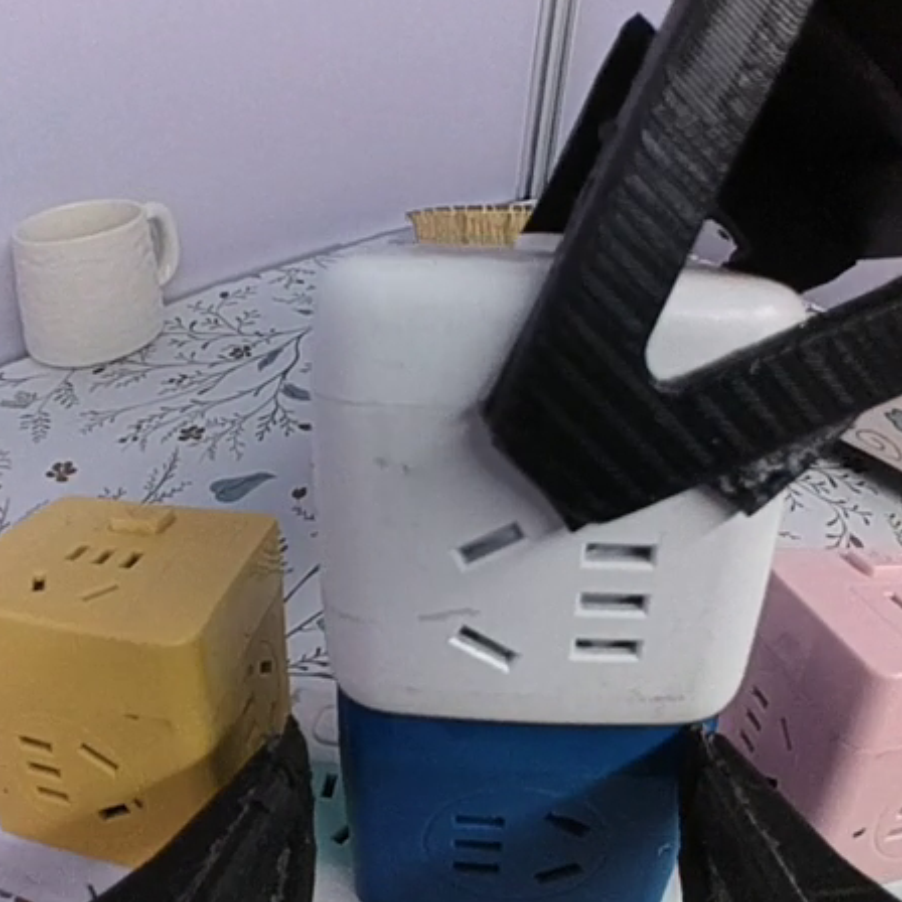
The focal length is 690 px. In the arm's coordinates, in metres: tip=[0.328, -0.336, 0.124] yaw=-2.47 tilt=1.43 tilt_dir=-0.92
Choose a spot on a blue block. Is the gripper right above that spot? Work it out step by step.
Blue block: pixel (476, 816)
Where the gripper would land: (497, 770)
Offset right in the picture ≈ -0.002 m
Offset up in the picture ≈ -0.005 m
Picture right, in the arm's axes = (cos(yaw), sin(yaw)) = (cos(-2.47), sin(-2.47)) = (-0.783, -0.622)
Picture up, in the arm's axes = (-sin(yaw), cos(yaw)) = (0.622, -0.783)
Move = offset right × picture right + offset up × picture up = -0.002 × (-0.783, -0.622) + (-0.005) × (0.622, -0.783) = (-0.002, 0.005) m
Goal = tip + move = (0.328, -0.336) + (-0.002, 0.005) = (0.326, -0.331) m
Distance to move = √((-0.002)² + 0.005²) = 0.005 m
Lined up (within 0.02 m)? 0.005 < 0.02, so yes
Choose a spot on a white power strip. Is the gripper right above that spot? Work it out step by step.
White power strip: pixel (61, 880)
Where the gripper would land: (497, 770)
Offset right in the picture ≈ -0.089 m
Offset up in the picture ≈ -0.017 m
Picture right, in the arm's axes = (cos(yaw), sin(yaw)) = (cos(-2.47), sin(-2.47)) = (-0.783, -0.622)
Picture up, in the arm's axes = (-sin(yaw), cos(yaw)) = (0.622, -0.783)
Move = offset right × picture right + offset up × picture up = -0.089 × (-0.783, -0.622) + (-0.017) × (0.622, -0.783) = (0.059, 0.069) m
Goal = tip + move = (0.328, -0.336) + (0.059, 0.069) = (0.387, -0.267) m
Distance to move = √(0.059² + 0.069²) = 0.091 m
Lined up (within 0.02 m)? 0.091 ≥ 0.02, so no
